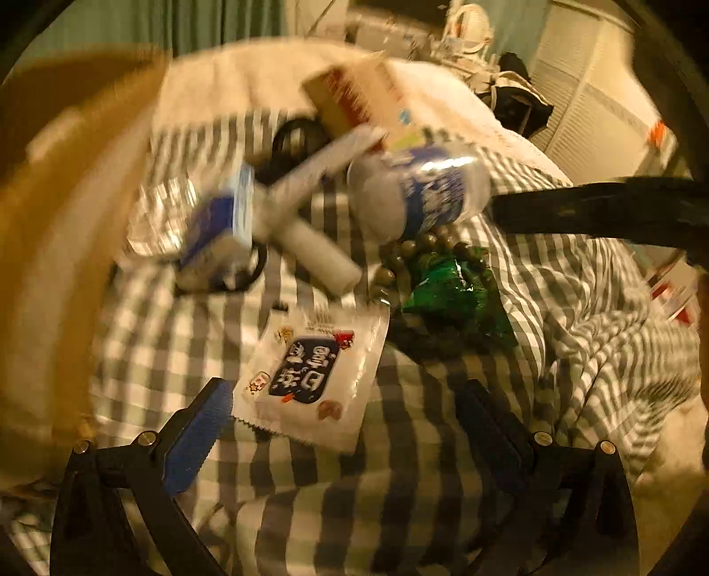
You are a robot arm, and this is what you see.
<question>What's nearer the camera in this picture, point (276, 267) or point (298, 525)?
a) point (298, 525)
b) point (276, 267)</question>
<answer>a)</answer>
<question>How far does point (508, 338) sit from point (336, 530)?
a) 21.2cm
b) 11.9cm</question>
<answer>b)</answer>
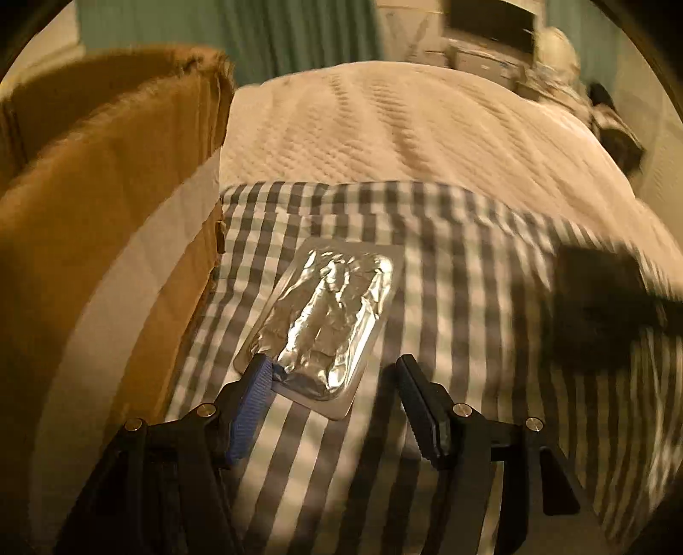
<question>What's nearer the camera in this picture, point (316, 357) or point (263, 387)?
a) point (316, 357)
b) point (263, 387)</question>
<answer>b)</answer>
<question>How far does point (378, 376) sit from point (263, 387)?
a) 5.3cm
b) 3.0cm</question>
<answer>a)</answer>
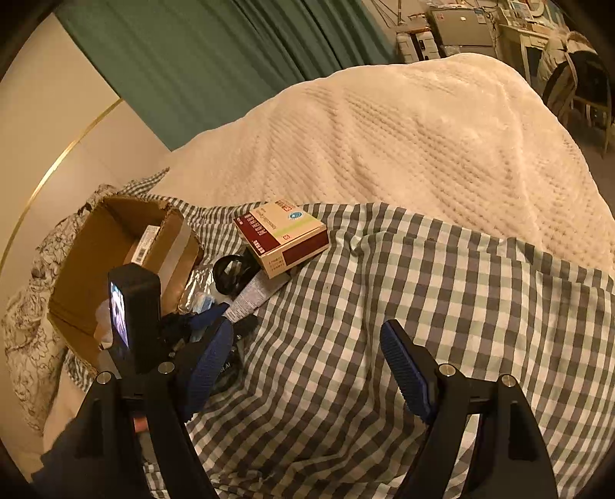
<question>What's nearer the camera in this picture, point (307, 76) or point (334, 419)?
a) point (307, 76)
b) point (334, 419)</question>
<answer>b)</answer>
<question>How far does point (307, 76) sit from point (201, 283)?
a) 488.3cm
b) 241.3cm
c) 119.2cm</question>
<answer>b)</answer>
